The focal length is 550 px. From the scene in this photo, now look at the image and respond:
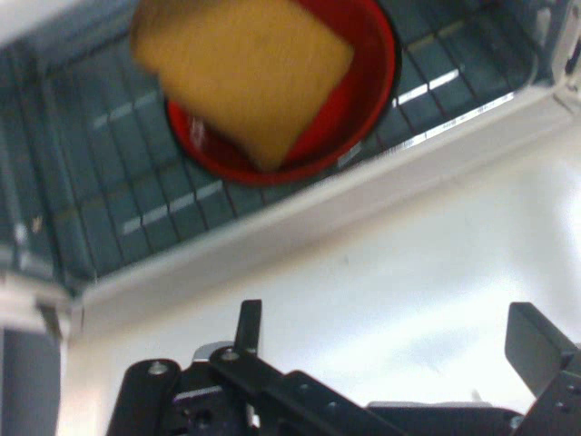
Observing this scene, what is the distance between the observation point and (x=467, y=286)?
1.294ft

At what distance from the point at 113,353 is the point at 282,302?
0.145 metres

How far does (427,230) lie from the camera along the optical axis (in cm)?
41.1

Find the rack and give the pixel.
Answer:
(110, 209)

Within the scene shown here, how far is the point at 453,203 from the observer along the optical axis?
41.1 cm

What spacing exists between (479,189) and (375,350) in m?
0.142

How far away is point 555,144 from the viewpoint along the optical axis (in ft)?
1.326

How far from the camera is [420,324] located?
396mm

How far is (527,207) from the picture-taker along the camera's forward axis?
1.306ft

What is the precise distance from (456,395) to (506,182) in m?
0.157

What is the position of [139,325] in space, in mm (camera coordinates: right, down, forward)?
(-121, 87, 442)

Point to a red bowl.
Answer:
(359, 109)

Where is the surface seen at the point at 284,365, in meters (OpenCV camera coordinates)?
(-0.005, 0.111, 0.411)

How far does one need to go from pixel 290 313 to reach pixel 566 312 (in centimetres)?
19.1

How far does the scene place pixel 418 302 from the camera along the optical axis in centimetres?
40.0

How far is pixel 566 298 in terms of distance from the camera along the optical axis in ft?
1.235
